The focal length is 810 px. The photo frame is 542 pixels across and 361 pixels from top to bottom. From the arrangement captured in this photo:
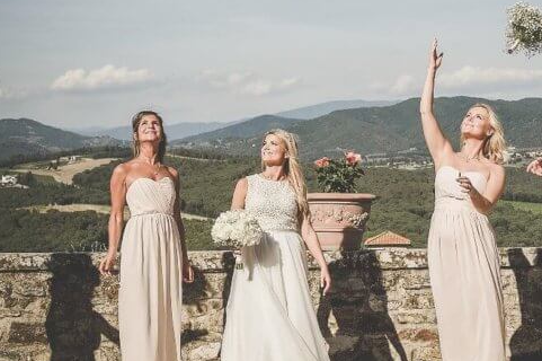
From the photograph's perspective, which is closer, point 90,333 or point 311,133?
point 90,333

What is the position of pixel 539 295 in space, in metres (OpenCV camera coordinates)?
(2.40, 1.03, 7.08)

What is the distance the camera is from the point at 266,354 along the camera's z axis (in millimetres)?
6301

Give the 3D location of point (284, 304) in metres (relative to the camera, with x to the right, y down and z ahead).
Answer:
(0.11, 0.97, 6.40)

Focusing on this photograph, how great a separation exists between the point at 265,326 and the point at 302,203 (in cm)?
103

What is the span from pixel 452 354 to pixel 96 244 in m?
12.8

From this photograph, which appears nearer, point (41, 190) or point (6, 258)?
point (6, 258)

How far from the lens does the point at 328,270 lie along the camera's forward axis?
7.06 meters

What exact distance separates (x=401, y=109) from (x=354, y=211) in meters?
28.4

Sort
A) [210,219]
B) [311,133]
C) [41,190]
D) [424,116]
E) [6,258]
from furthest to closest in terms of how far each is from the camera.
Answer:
[311,133], [41,190], [210,219], [6,258], [424,116]

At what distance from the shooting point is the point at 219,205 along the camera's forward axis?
55.9ft

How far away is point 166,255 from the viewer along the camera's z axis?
6493 millimetres

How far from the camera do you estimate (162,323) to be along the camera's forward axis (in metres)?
6.52

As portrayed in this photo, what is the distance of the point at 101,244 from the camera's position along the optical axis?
18.4m

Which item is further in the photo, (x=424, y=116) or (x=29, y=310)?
(x=29, y=310)

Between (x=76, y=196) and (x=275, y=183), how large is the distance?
1478cm

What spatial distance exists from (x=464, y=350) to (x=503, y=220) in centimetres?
1695

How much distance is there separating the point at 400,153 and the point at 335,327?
2192cm

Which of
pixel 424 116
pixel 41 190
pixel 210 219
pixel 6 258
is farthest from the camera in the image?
pixel 41 190

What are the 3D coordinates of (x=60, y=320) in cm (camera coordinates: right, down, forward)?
(-184, 123, 741)

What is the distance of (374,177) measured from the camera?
78.3 feet

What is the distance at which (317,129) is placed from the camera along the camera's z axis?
115ft

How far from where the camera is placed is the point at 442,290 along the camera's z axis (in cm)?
615
